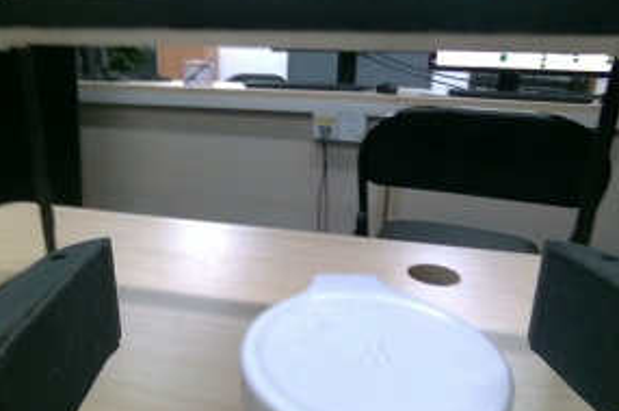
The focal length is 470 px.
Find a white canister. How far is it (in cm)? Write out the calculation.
Position in the image: (377, 386)
Endpoints: (243, 381), (511, 381)
Size in pixels = 511 - 243 = 268 px
Real size ~ 5.5 cm
Distance from the camera = focal length * real size / size in pixels = 470 * 5.5 / 268 = 9.6 cm
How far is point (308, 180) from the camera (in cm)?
160.3
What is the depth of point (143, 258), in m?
0.479
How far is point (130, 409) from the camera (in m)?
0.270
